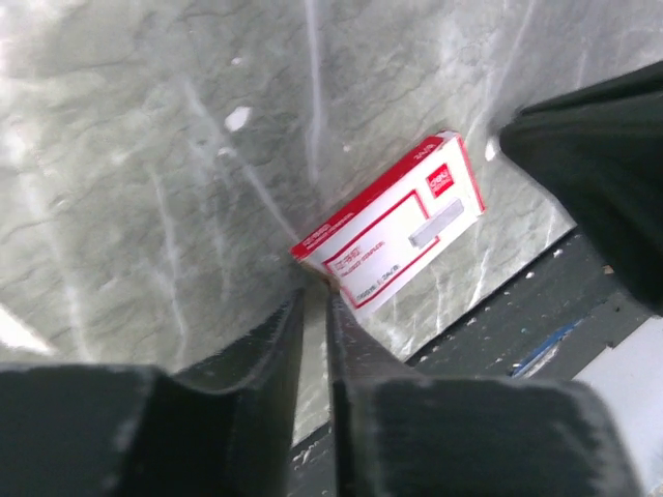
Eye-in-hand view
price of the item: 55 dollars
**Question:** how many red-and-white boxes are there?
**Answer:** just one

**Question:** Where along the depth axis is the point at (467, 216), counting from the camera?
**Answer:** 6.3 in.

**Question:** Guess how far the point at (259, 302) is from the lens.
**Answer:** 5.7 in.

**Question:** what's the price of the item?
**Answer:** the item's price is 55 dollars.

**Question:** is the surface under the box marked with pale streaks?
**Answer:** yes, it is

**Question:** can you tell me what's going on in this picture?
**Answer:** a small red and white box sits on a grey, marble-looking surface, with dark gripper parts around the edges of the view.

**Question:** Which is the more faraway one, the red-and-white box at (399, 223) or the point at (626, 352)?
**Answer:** The point at (626, 352).

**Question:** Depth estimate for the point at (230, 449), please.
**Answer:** 2.3 in.

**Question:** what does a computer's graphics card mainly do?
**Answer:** it mainly renders images and video so they can be shown on a screen.

